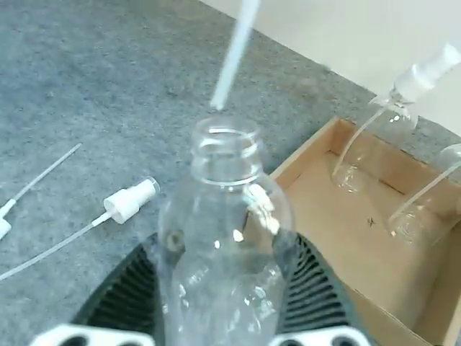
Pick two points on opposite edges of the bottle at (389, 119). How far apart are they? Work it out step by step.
Physical size ≈ 13.1 cm
Endpoints: (345, 189), (428, 60)
Size in pixels = √((428 - 345)² + (189 - 60)²) = 153 px
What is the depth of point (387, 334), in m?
0.209
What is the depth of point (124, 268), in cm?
9.6
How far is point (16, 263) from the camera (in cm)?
22.4
